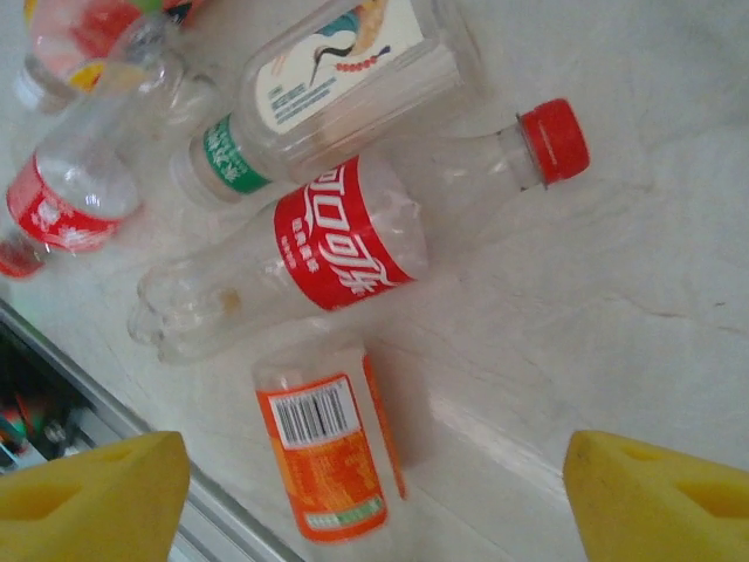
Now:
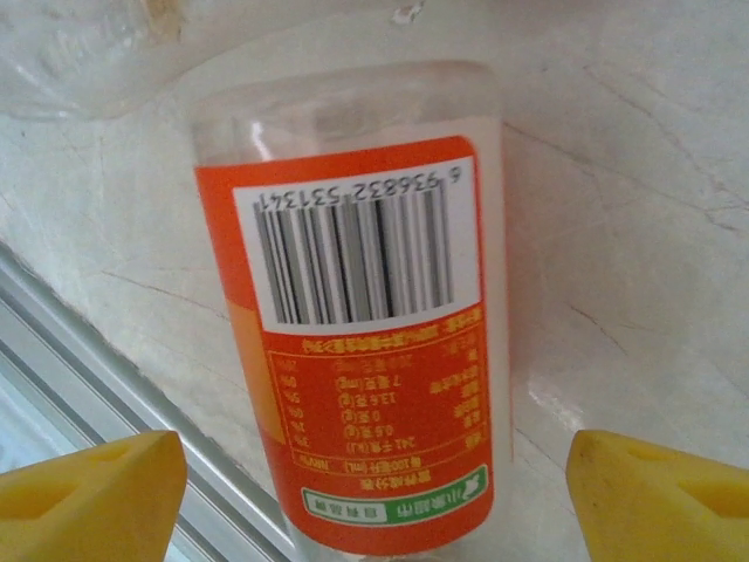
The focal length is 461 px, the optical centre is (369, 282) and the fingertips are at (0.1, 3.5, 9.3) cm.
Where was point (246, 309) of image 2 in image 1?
[276, 441]
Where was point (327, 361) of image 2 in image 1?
[307, 458]
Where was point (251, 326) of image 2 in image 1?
[279, 447]
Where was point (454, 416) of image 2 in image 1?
[358, 474]
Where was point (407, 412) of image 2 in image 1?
[338, 474]
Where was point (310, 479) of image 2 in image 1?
[307, 509]
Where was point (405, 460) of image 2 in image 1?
[341, 494]
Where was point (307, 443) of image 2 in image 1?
[304, 493]
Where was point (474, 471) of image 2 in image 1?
[373, 498]
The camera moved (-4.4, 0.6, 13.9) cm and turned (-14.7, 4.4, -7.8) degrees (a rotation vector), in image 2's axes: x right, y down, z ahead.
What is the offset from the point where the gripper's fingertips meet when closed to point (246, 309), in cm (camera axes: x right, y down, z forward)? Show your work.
Match in image 1: (276, 441)
Lens distortion: small, but there's too little parallax to triangulate reliably
Estimated depth: about 7.7 cm
Right of the camera = (x - centre x) * depth / focal length = (246 - 369) * 7.7 / 461 = -2.1 cm
Down from the camera = (y - centre y) * depth / focal length = (309 - 282) * 7.7 / 461 = 0.5 cm
Offset = (right, down, depth) - fingertips = (-2.1, 0.5, 7.7) - (0.1, 3.5, 9.3) = (-2.2, -3.0, -1.6) cm
Would closing now pinch that exact spot? no
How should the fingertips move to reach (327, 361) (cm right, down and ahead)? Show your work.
Match in image 1: (307, 458)
Lens distortion: small
Without the rotation = (307, 458) rotated by (14.7, -4.4, 7.8) degrees = (261, 322)
Disparity in x = 261 - 327 = -66 px
Pixels from centre = 261 - 369 = -108 px
Depth = (focal length * move right - pixels from centre * move ahead) / disparity = (461 * (-4.4) - (-108) * 13.9) / (-66) = (-2028.4 - (-1501.2)) / (-66) = -527.2 / (-66) = 8.0 cm
Right of the camera = (x - centre x) * depth / focal length = (327 - 369) * 8.0 / 461 = -0.7 cm
Down from the camera = (y - centre y) * depth / focal length = (361 - 282) * 8.0 / 461 = 1.4 cm
Offset = (right, down, depth) - fingertips = (-0.7, 1.4, 8.0) - (0.1, 3.5, 9.3) = (-0.8, -2.1, -1.3) cm
Would closing now pinch that exact spot? no
